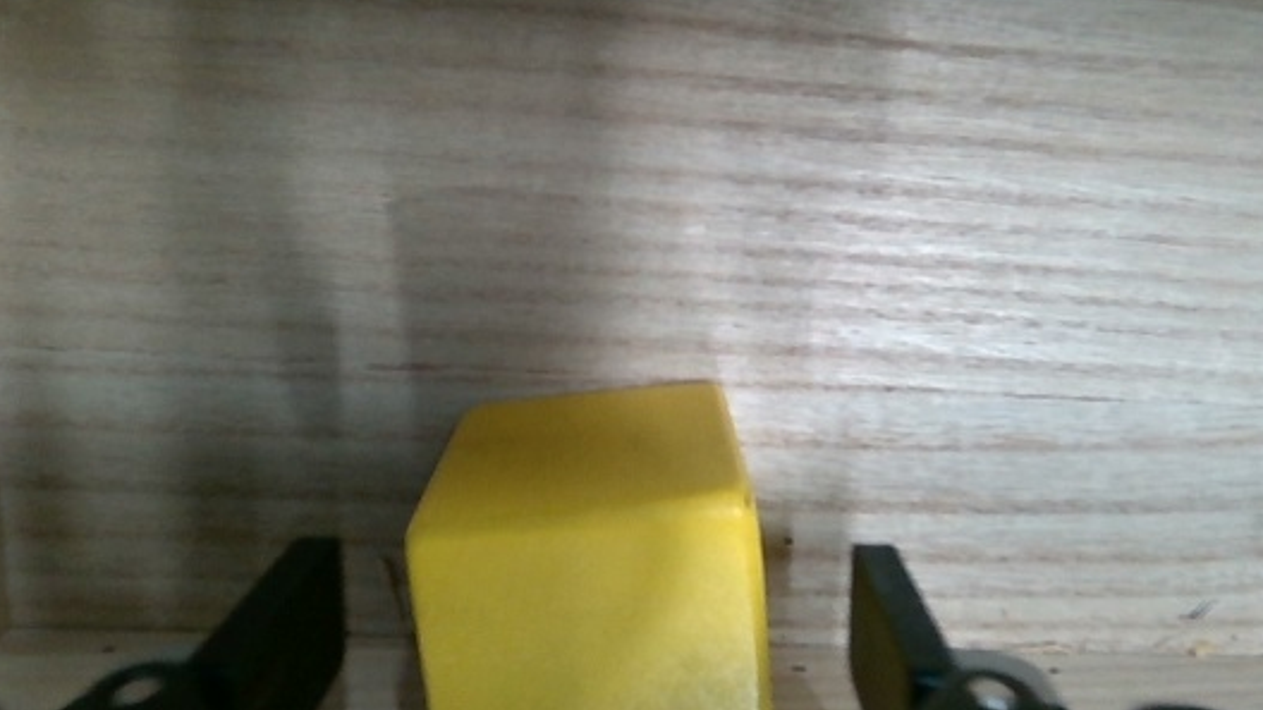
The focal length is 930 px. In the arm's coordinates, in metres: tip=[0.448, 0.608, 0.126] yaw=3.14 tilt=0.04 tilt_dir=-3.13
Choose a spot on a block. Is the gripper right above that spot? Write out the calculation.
Block: pixel (596, 594)
Going straight down, the gripper lands at: (605, 572)
Error right in the image ≈ -0.001 m
Error up in the image ≈ 0.013 m, after correcting for the viewing angle (in raw pixels, the point is below the landing spot)
Image right, in the arm's axes = (cos(yaw), sin(yaw)) = (cos(3.14), sin(3.14)) = (-1.000, 0.002)
Image up, in the arm's axes = (-sin(yaw), cos(yaw)) = (-0.002, -1.000)
Move = error right * image right + error up * image up = -0.001 * (-1.000, 0.002) + 0.013 * (-0.002, -1.000) = (0.001, -0.013) m
Goal = tip + move = (0.448, 0.608) + (0.001, -0.013) = (0.449, 0.595) m
Distance to move = sqrt(0.001^2 + (-0.013)^2) = 0.013 m
Lined up (within 0.02 m)? 0.013 < 0.02, so yes
